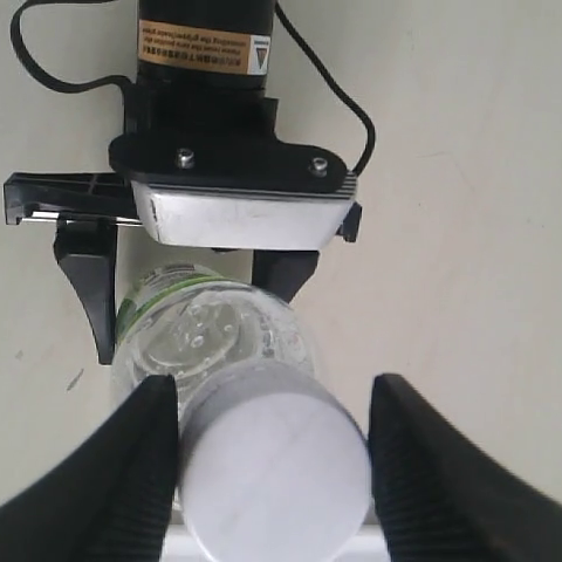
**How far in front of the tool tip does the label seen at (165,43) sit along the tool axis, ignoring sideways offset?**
5.9 in

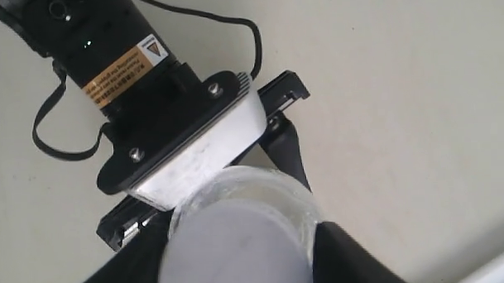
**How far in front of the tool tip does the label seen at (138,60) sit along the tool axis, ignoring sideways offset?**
5.3 in

